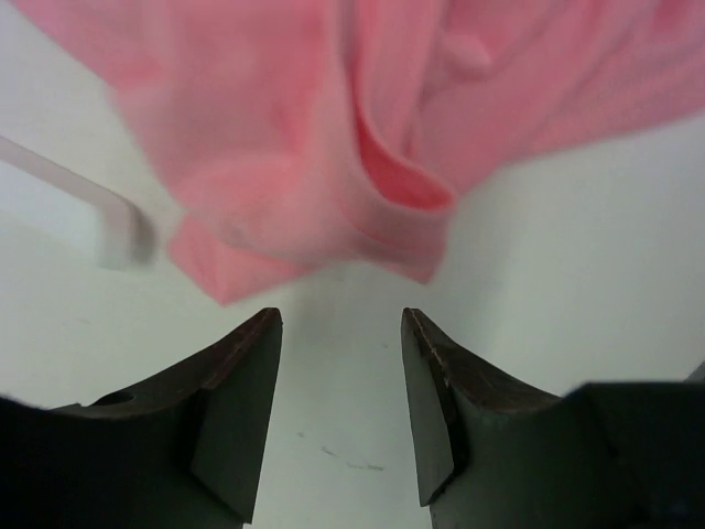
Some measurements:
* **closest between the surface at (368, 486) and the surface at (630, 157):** the surface at (630, 157)
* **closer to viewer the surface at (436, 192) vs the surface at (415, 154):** the surface at (436, 192)
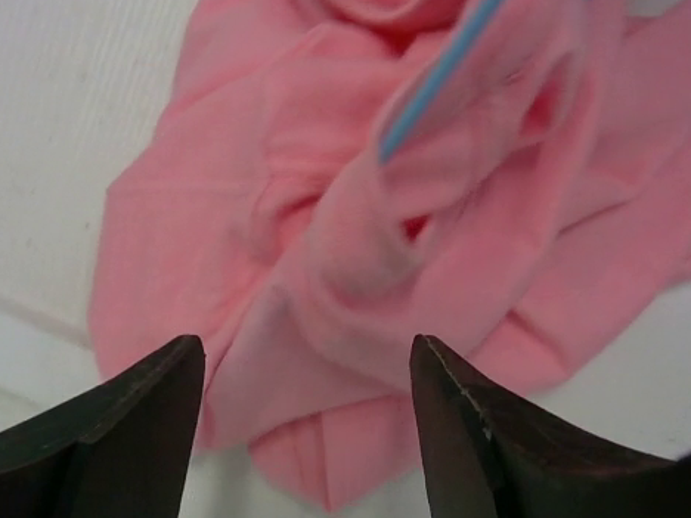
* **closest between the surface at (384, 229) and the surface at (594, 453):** the surface at (594, 453)
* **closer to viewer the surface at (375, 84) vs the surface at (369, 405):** the surface at (375, 84)
